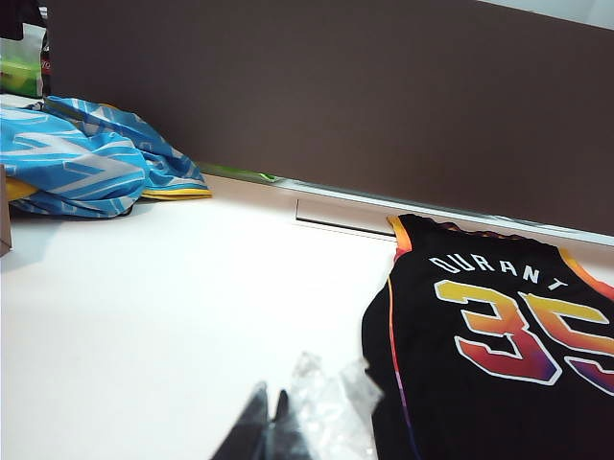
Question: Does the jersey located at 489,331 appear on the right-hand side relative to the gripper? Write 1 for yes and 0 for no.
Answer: 1

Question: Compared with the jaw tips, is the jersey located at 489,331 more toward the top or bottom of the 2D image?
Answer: The jersey located at 489,331 is closer to the top edge than the jaw tips.

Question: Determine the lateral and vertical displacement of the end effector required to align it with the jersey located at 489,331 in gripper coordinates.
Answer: The sideways and vertical offset from the gripper's axis to the jersey located at 489,331 is 193 mm right and 241 mm down.

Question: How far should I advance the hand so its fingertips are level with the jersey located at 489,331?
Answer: Ignoring sideways offset, the jersey located at 489,331 is ahead of the fingertips along the tool axis by 294 mm.

